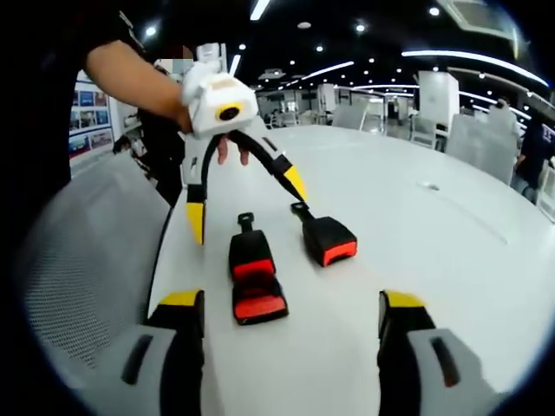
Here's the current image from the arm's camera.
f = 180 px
The depth at the surface at <373, 300> is 0.159 m.
The surface at <341, 156> is farther from the camera than the surface at <315, 180> by 0.177 m.
The distance from the camera to the surface at <413, 263> comes out to 0.187 m.
In camera coordinates, the surface at <410, 273> has a depth of 0.176 m.
Measured from the camera, the surface at <357, 286> is 0.178 m away.
From where the picture was taken, the surface at <180, 288> is about 0.191 m away.
From the surface at <180, 288> to the surface at <315, 180> it is 0.364 m.
